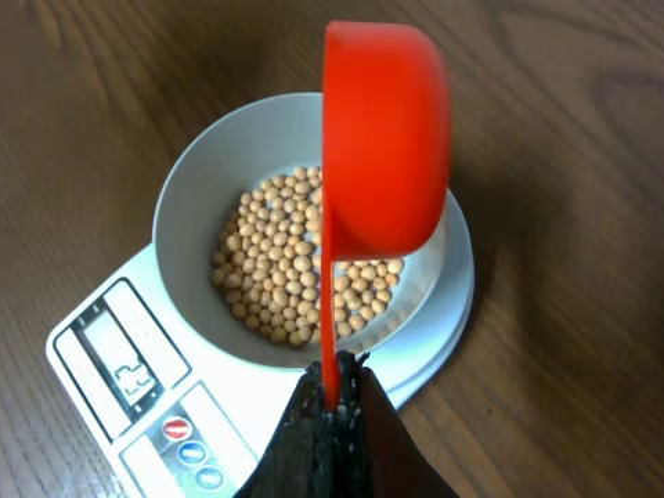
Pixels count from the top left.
Pixel column 18, row 314 sits 26.7 centimetres from the camera.
Measured from the camera, the scale near column 116, row 360 is 23.4 centimetres away.
The estimated depth of the bowl near column 184, row 194 from the camera is 19.7 centimetres.
From the lens, the red scoop near column 385, row 140 is about 10.4 centimetres away.
